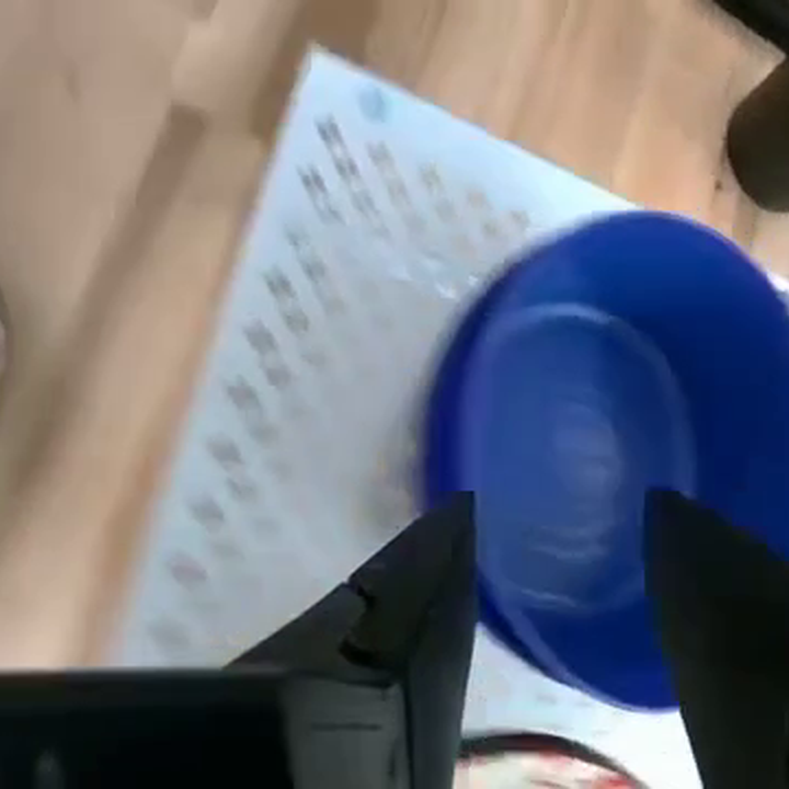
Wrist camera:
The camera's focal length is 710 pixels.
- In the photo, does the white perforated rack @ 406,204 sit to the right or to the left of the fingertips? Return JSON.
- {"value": "left"}
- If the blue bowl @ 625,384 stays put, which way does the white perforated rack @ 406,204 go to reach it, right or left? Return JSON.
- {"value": "right"}
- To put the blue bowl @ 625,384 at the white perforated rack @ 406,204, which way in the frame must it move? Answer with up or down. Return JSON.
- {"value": "up"}
